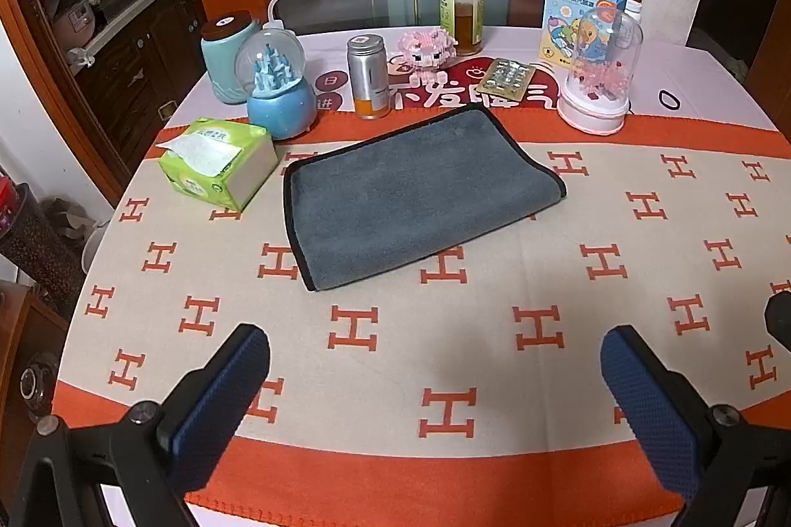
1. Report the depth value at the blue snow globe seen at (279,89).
48.1 cm from the camera.
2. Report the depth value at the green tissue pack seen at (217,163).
41.4 cm from the camera.
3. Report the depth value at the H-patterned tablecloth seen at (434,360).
33.7 cm from the camera.
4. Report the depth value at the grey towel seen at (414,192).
44.3 cm from the camera.
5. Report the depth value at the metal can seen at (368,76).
49.7 cm from the camera.
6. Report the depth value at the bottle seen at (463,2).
57.6 cm from the camera.
